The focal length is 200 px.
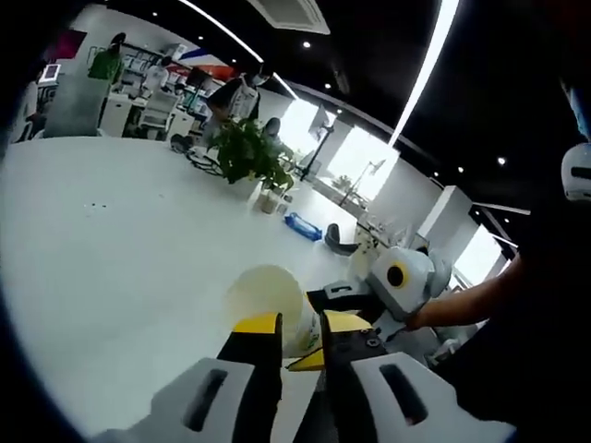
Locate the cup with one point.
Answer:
(268, 300)

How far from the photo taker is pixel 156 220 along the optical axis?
39.4 centimetres

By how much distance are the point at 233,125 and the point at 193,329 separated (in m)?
0.727

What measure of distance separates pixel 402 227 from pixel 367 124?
3.169 meters

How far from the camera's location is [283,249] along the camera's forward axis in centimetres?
63.9

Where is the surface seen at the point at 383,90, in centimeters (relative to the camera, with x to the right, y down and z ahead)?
(171.0, -265.7, 307.6)

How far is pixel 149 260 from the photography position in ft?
0.958

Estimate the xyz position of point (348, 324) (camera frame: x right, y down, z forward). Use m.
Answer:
(0.025, 0.053, 0.088)

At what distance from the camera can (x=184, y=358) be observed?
0.192 metres

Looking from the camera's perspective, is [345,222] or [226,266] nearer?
[226,266]

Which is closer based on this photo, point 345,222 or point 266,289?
point 266,289

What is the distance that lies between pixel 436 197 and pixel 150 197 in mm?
6038

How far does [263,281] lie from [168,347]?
23.3 cm

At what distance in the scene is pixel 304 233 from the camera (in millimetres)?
826

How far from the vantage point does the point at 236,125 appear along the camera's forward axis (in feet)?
2.315

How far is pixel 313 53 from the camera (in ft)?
9.366

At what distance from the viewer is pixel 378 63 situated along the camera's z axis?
2.259 meters

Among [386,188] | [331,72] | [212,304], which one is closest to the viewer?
[212,304]

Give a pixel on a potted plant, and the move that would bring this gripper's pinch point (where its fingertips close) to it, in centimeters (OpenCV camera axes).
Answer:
(242,152), offset (-20.6, -29.7, 53.2)

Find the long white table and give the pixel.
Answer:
(111, 250)
